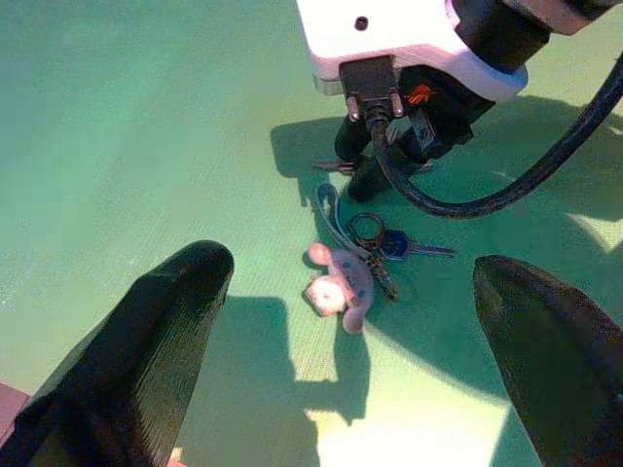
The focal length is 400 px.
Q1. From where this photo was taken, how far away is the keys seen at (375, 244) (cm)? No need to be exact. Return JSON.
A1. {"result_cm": 24}

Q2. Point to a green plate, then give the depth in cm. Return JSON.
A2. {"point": null, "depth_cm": null}

